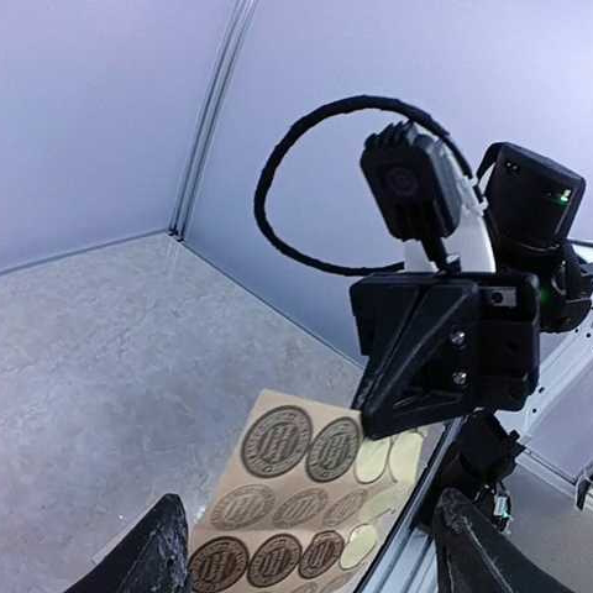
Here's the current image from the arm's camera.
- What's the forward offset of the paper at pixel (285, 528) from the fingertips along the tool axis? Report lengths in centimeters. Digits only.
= 3.4
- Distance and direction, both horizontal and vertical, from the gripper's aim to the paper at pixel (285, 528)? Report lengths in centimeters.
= left 0.8, then down 5.8
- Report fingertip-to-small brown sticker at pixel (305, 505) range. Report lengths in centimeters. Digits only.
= 6.5
